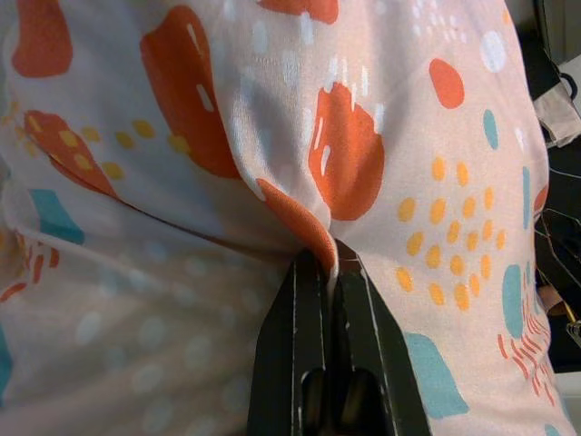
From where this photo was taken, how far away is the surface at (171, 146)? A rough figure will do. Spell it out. nine centimetres
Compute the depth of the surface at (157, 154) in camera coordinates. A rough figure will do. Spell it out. nine centimetres
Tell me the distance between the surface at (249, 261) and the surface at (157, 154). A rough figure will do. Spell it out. four centimetres
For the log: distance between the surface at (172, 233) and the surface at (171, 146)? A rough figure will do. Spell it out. two centimetres
